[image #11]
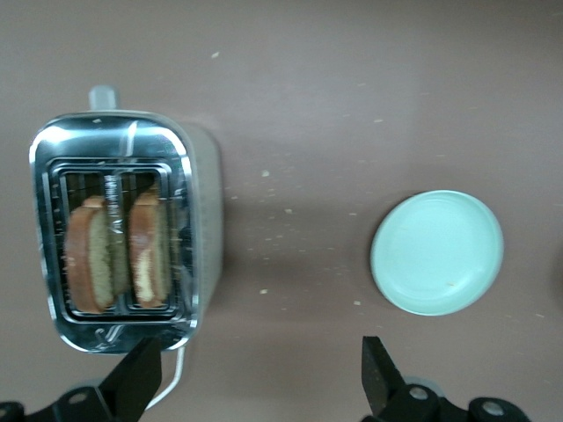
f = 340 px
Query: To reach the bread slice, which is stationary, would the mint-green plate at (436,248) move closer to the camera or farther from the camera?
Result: closer
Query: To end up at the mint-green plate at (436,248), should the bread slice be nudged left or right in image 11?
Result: right
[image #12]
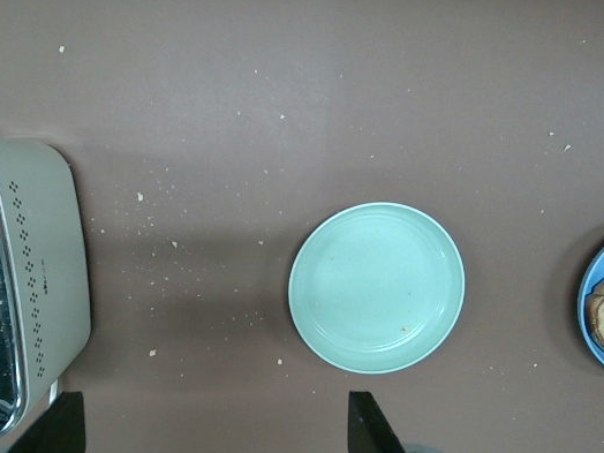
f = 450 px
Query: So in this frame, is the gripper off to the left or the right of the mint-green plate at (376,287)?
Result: left
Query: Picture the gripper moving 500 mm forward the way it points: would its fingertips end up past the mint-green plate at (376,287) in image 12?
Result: yes
